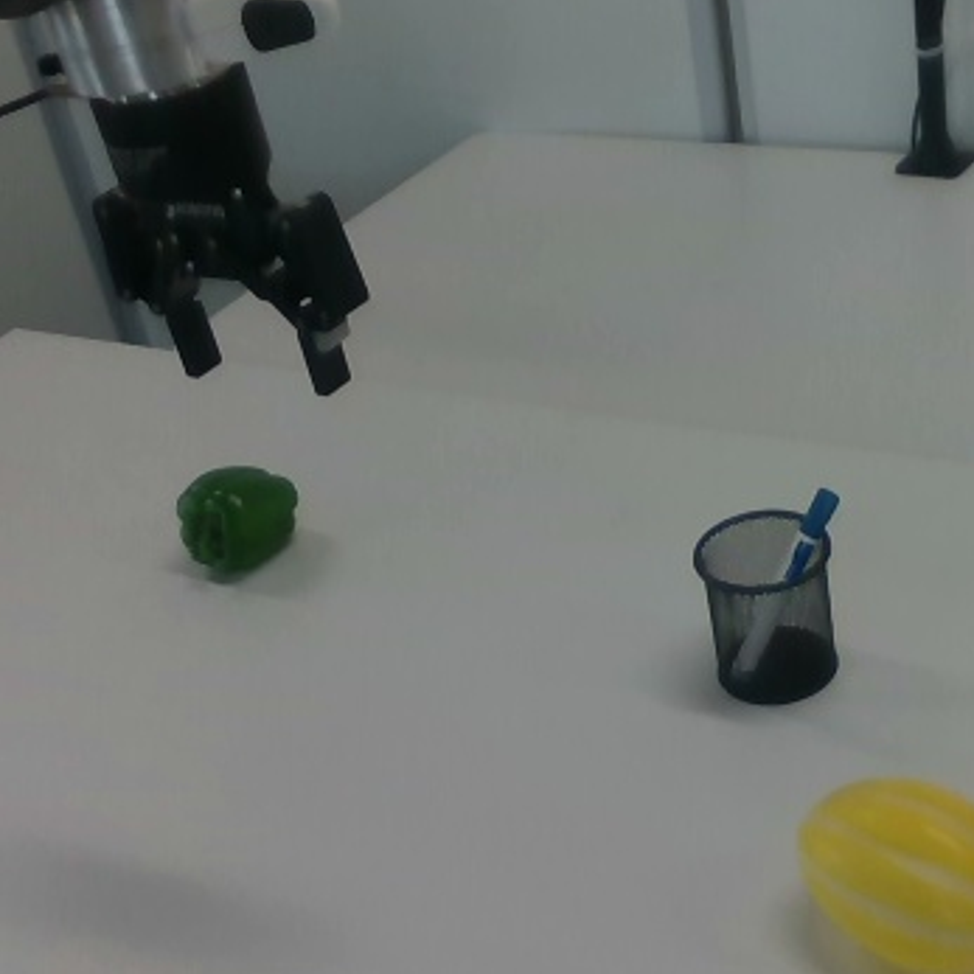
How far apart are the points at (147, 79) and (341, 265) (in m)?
0.12
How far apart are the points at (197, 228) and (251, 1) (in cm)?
12.4
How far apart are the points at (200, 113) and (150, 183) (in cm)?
4.3
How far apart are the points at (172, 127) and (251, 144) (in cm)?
4.1
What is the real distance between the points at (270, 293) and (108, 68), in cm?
12.9
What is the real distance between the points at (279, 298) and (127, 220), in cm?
10.3
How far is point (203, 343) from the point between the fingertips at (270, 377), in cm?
4.7
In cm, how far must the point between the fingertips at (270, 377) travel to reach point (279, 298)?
7.0
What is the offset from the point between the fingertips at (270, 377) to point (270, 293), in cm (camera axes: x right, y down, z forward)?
1.6, -3.7, -6.3
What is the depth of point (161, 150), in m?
0.80
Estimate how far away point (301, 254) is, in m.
0.82
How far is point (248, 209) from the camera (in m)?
0.83
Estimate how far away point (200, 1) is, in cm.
77.2
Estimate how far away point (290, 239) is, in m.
0.82
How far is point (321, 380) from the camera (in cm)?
87.0
